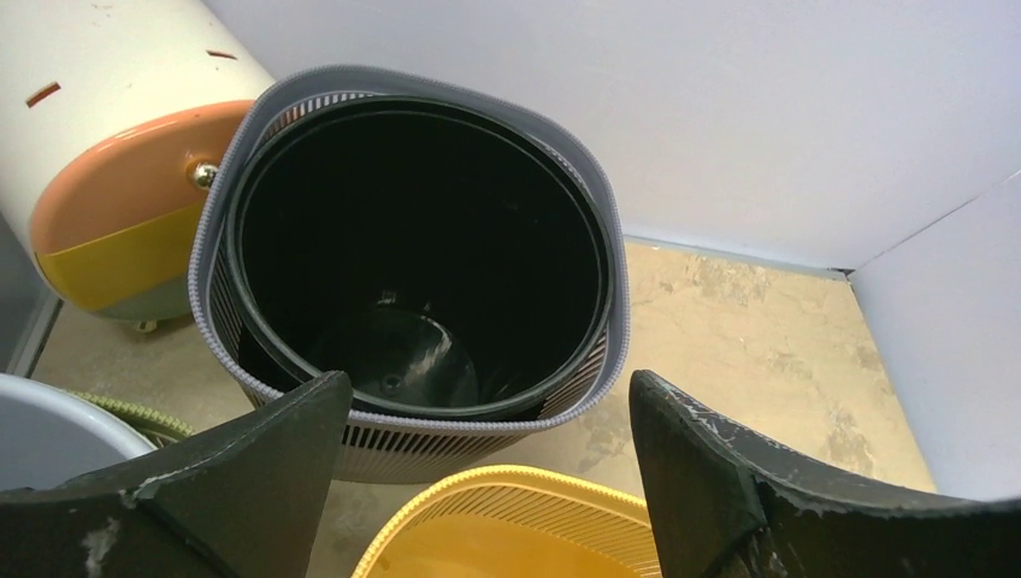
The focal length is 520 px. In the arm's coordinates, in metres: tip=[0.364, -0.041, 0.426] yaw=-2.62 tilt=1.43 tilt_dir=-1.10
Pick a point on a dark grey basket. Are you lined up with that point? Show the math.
Dark grey basket: pixel (423, 448)
Going straight down, the gripper lands at: (364, 551)
Offset right in the image ≈ 0.011 m
Offset up in the image ≈ 0.034 m
Image right, in the arm's axes = (cos(yaw), sin(yaw)) = (cos(-2.62), sin(-2.62)) = (-0.867, -0.498)
Image up, in the arm's axes = (-sin(yaw), cos(yaw)) = (0.498, -0.867)
Move = offset right × image right + offset up × image up = 0.011 × (-0.867, -0.498) + 0.034 × (0.498, -0.867) = (0.007, -0.035) m
Target = tip + move = (0.364, -0.041) + (0.007, -0.035) = (0.371, -0.076) m
Length of the move = √(0.007² + (-0.035)²) = 0.036 m
Lined up (within 0.02 m)? 0.036 ≥ 0.02, so no
